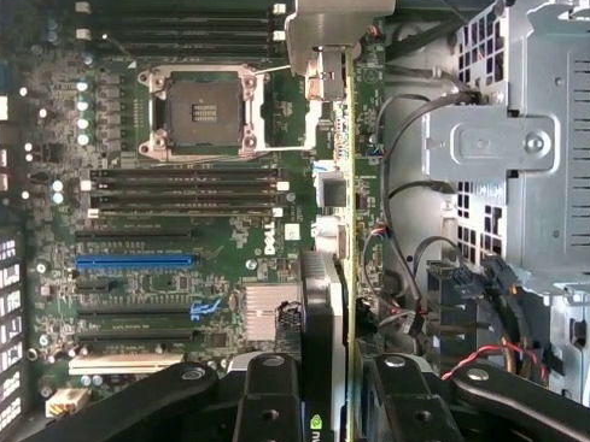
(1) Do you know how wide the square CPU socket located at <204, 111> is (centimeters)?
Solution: 5.8cm
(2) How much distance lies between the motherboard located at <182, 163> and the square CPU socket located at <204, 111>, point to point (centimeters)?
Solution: 4.4cm
